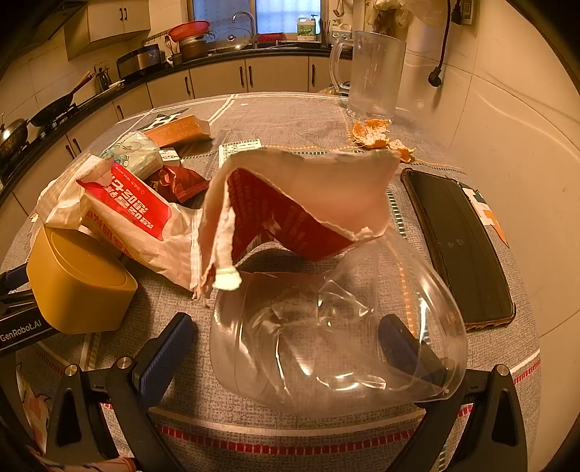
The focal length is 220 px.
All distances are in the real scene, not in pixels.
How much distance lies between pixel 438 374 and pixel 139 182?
0.603 ft

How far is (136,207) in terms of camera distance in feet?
0.362

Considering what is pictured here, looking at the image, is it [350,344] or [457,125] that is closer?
[350,344]

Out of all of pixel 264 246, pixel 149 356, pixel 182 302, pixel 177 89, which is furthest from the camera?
pixel 177 89

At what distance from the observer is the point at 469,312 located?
0.341 feet

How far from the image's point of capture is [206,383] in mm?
94

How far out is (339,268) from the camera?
0.133 metres

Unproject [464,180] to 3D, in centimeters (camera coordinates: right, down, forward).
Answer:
(22.8, -8.9, 20.5)

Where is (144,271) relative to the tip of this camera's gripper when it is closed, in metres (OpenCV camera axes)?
(-0.101, -0.022, 0.004)

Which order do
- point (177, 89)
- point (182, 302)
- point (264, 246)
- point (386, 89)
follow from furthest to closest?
point (177, 89) > point (386, 89) > point (264, 246) > point (182, 302)

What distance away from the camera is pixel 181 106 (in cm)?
37.1

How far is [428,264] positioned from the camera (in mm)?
132

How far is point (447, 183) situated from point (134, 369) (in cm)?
28.7

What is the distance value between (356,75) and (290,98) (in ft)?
0.453

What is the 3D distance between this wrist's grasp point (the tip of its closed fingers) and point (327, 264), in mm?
37

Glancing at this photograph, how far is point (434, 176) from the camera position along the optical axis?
193 millimetres

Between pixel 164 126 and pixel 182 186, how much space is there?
0.113 meters

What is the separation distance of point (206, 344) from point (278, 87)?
141.6 cm

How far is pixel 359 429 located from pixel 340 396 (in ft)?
0.072

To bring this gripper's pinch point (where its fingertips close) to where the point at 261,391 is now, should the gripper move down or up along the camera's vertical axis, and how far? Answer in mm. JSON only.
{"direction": "down", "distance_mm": 32}

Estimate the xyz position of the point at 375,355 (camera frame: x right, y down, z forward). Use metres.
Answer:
(0.046, 0.054, 0.099)

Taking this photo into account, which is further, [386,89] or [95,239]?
[386,89]

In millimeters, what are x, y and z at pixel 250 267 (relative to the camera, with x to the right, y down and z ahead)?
(-22, 10, 137)

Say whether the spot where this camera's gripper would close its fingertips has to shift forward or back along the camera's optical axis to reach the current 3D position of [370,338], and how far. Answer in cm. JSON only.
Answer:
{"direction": "back", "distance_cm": 2.3}

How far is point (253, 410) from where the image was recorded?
3.40 inches

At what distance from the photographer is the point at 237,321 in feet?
0.361
